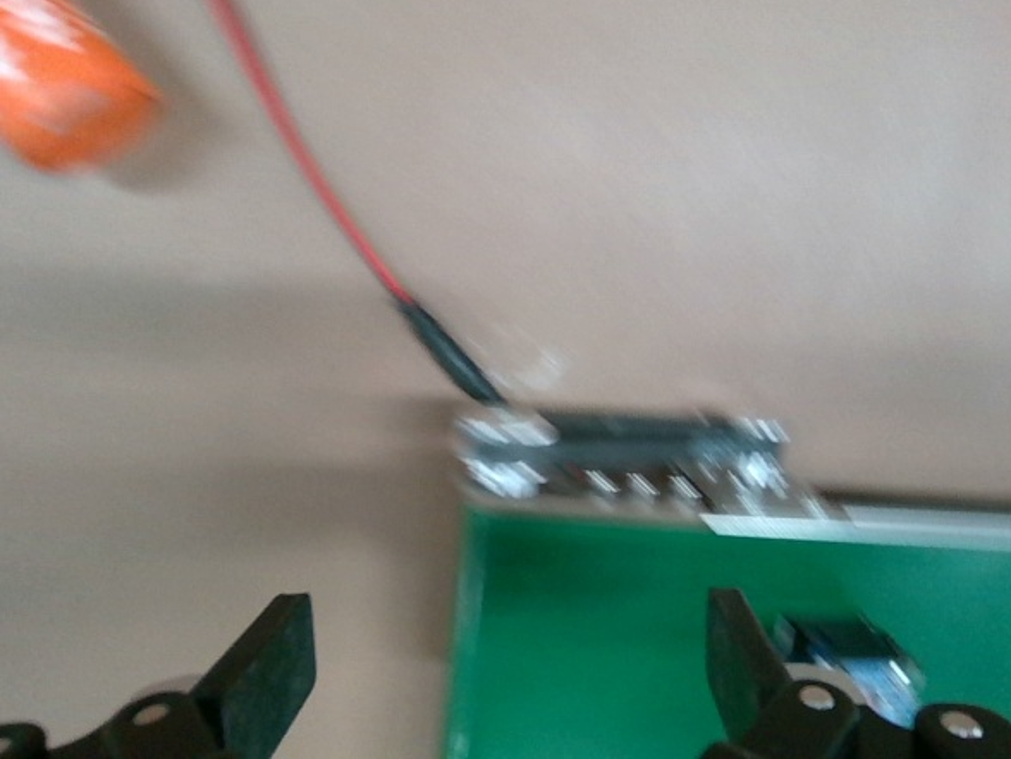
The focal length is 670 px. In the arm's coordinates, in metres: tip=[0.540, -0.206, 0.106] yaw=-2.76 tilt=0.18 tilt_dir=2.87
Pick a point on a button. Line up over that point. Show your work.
Button: pixel (851, 658)
Going straight down, the gripper lands at: (500, 520)
Offset right in the picture ≈ 0.112 m
Offset up in the picture ≈ -0.050 m
Picture right, in the arm's axes = (cos(yaw), sin(yaw)) = (cos(-2.76), sin(-2.76)) = (-0.928, -0.372)
Picture up, in the arm's axes = (-sin(yaw), cos(yaw)) = (0.372, -0.928)
Move = offset right × picture right + offset up × picture up = 0.112 × (-0.928, -0.372) + (-0.050) × (0.372, -0.928) = (-0.123, 0.005) m
Goal = tip + move = (0.540, -0.206) + (-0.123, 0.005) = (0.417, -0.201) m
Length of the move = √((-0.123)² + 0.005²) = 0.123 m
Lined up before moving (within 0.02 m)? 0.123 ≥ 0.02, so no
